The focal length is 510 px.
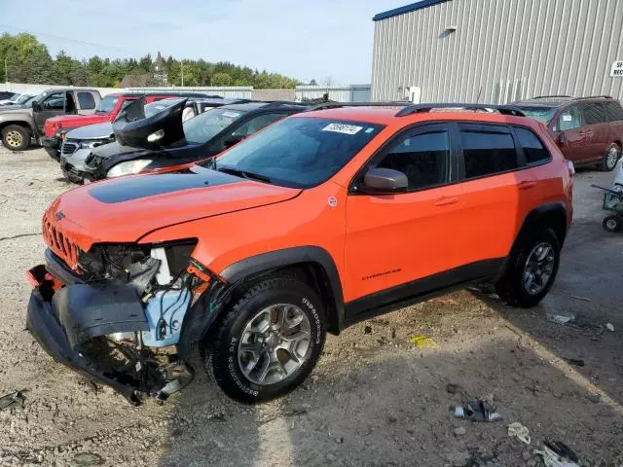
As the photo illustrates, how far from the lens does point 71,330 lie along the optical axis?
2635mm

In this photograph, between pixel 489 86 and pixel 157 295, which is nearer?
pixel 157 295

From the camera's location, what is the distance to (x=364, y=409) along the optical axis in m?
3.18

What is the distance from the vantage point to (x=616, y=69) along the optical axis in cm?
1453

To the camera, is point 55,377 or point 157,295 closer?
point 157,295

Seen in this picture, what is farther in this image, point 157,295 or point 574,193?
point 574,193

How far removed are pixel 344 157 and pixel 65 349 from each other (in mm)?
2059

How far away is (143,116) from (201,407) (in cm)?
529

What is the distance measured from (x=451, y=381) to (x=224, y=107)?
5.66m

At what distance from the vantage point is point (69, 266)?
3107 mm

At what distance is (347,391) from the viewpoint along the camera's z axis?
336 cm

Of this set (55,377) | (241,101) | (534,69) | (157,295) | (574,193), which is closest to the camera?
(157,295)

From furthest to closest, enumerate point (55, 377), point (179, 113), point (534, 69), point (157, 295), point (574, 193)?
point (534, 69)
point (574, 193)
point (179, 113)
point (55, 377)
point (157, 295)

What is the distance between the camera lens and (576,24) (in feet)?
50.3

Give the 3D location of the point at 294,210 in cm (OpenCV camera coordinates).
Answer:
(-10, -14, 307)

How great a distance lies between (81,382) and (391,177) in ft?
7.97

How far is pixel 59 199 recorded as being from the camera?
3.38 metres

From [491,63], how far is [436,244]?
655 inches

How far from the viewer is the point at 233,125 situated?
7.07 meters

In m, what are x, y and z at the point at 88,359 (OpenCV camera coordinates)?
(-1.20, 0.68, 2.74)

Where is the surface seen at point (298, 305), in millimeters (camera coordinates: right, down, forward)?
(-81, 439, 3119)

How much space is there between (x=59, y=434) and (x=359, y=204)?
222cm

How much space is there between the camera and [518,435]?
297cm
